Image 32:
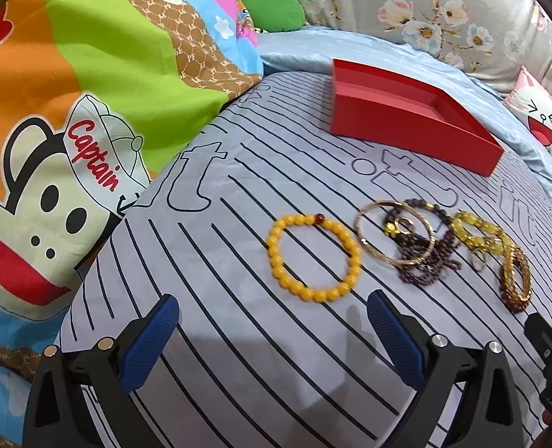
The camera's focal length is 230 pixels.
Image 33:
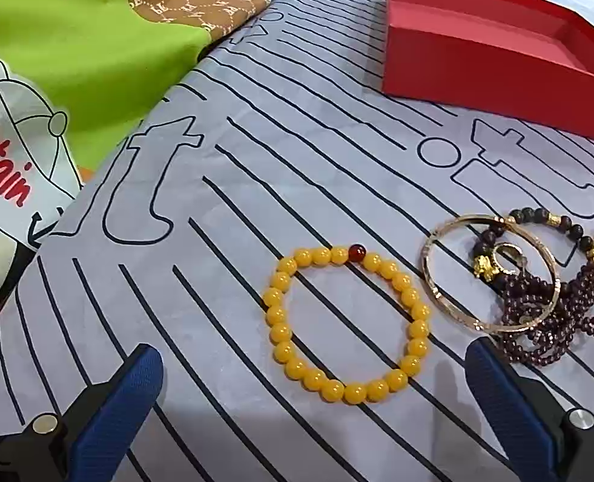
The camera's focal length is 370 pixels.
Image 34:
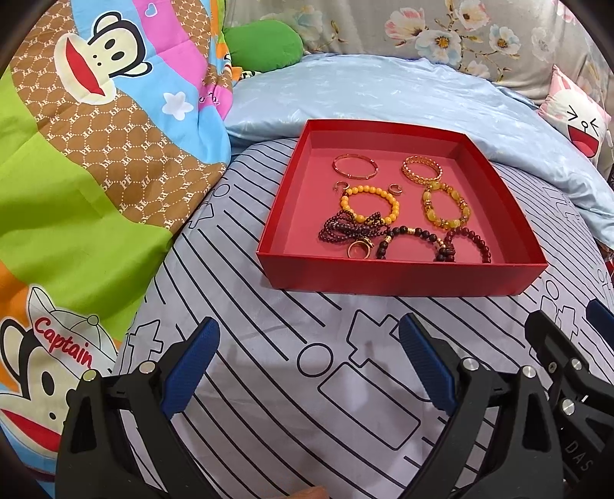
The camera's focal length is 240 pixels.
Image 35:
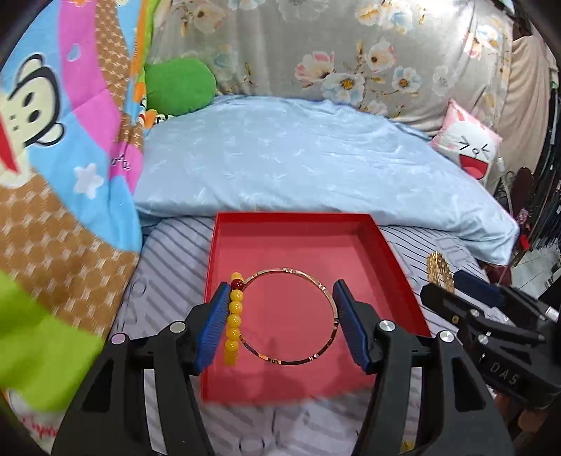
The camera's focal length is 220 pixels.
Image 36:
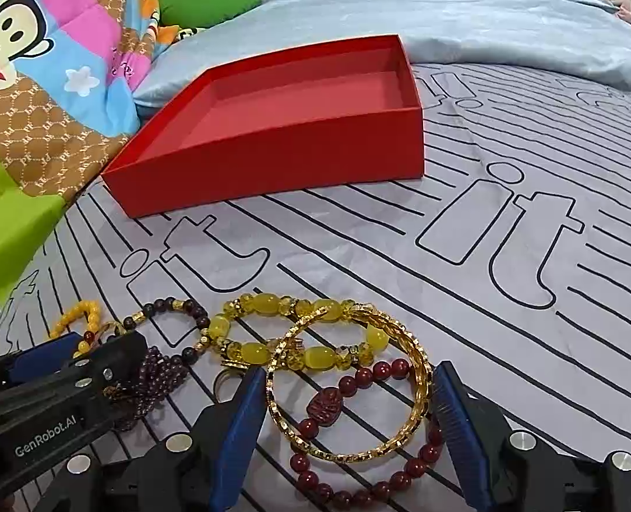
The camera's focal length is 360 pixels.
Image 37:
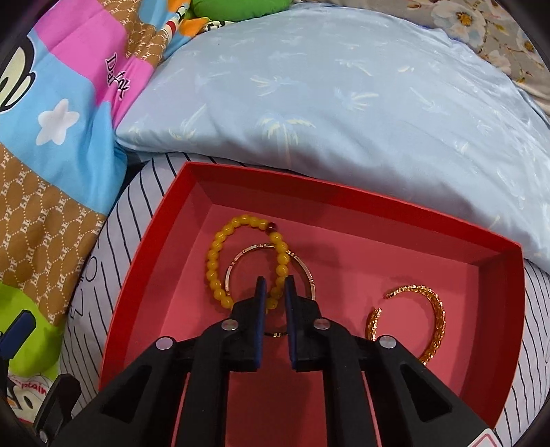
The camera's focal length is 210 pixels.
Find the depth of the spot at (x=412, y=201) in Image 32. about 176 mm
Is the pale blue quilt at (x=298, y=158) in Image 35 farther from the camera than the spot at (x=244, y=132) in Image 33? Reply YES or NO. YES
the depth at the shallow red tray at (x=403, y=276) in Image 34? about 153 mm
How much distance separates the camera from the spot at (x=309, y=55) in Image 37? about 196 mm
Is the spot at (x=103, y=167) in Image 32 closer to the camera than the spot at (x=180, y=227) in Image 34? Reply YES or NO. YES
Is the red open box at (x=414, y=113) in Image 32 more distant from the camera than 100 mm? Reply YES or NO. YES
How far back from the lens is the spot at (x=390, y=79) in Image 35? about 780 mm
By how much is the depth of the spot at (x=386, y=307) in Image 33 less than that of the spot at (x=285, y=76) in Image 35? 684 mm
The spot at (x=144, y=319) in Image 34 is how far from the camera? about 182 mm
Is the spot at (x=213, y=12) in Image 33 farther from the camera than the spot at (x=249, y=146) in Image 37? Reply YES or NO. YES
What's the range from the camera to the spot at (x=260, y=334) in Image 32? about 116 mm
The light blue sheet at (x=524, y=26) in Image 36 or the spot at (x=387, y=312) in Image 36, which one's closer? the spot at (x=387, y=312) in Image 36
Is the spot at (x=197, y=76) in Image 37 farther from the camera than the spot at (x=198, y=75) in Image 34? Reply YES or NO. NO
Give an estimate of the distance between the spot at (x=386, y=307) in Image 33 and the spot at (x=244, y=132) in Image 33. about 125 mm
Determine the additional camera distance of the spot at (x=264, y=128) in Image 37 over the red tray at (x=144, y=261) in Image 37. about 35 mm
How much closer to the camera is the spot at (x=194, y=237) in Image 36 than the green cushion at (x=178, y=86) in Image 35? 397 mm
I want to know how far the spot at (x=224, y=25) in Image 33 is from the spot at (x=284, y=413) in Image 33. about 298 mm
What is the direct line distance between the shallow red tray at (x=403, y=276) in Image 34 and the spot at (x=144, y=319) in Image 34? about 231 mm
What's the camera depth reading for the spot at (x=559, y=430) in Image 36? about 106 mm
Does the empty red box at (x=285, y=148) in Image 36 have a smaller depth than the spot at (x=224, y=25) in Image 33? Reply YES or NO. YES
